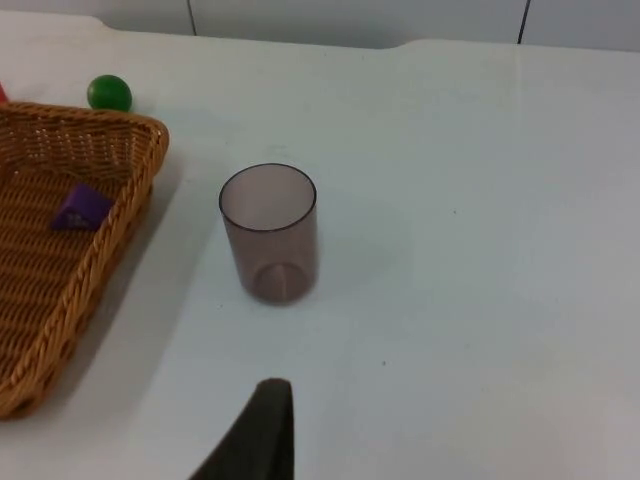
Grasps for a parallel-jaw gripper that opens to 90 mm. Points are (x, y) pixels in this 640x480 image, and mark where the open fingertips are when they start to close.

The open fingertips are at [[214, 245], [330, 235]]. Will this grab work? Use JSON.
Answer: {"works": true}

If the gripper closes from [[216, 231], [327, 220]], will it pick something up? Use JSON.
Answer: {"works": true}

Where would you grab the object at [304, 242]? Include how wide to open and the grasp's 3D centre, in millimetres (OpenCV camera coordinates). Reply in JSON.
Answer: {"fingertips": [[210, 234], [332, 218]], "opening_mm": 90, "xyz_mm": [-34, -23, 444]}

